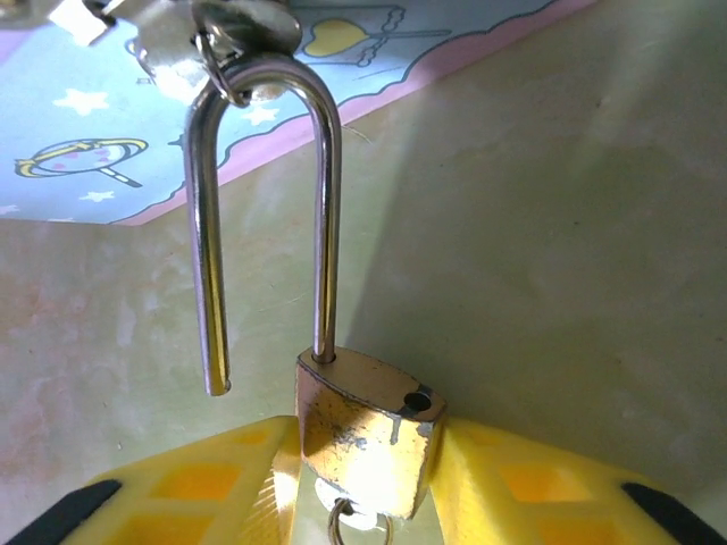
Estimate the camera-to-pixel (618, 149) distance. 0.076 m
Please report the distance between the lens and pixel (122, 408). 0.139 m
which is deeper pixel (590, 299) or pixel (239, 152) pixel (239, 152)
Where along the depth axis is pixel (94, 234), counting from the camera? 0.140 m
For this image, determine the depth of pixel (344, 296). 0.101 m
